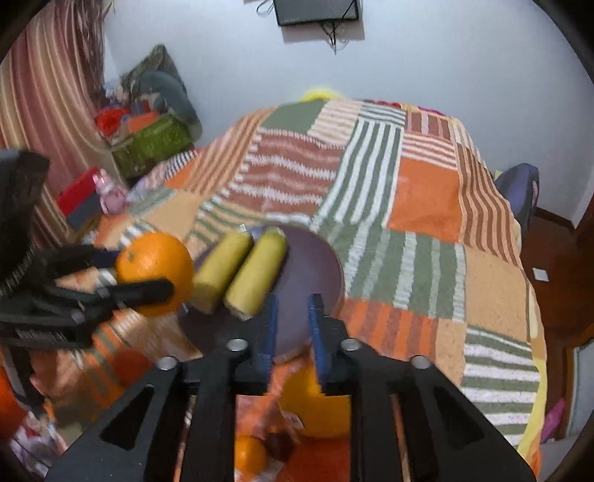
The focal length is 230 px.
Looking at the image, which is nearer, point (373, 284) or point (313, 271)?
point (373, 284)

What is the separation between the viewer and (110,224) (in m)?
0.35

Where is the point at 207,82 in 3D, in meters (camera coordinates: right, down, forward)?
(-0.522, -1.029, 1.114)

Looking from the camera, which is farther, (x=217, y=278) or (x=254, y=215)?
(x=254, y=215)

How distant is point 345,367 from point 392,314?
157 millimetres

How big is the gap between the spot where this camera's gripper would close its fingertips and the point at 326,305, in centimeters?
9.6

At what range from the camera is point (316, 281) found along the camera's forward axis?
0.24 m

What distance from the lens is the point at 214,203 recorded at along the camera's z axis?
0.38 meters

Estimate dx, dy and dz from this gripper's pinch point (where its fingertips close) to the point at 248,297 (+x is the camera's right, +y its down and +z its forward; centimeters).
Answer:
(-4.2, 1.5, 9.1)

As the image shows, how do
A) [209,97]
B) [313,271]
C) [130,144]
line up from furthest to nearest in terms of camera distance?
[209,97]
[130,144]
[313,271]

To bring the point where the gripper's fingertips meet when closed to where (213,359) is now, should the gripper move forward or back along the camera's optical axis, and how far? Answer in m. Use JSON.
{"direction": "back", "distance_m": 0.060}

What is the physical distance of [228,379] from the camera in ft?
0.20

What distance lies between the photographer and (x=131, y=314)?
253 mm

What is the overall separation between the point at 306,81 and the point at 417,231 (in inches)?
43.98

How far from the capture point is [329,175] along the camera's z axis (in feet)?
1.27

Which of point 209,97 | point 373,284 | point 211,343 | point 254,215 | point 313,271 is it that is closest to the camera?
point 211,343

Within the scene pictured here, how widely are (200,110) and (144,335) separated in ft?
5.06

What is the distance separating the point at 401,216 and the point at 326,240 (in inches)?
4.67

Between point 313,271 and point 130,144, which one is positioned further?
point 130,144

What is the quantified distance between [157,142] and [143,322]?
1.39 meters

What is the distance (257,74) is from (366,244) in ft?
4.10

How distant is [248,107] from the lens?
120.3 centimetres

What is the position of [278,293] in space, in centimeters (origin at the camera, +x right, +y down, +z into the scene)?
(-1.3, 5.1, 24.5)

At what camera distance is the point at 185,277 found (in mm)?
148

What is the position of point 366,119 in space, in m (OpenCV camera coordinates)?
(0.169, -0.283, 0.438)

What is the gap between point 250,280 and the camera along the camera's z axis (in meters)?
0.23

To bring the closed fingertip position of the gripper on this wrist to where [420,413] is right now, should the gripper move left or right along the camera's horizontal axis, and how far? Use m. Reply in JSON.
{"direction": "right", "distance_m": 0.035}
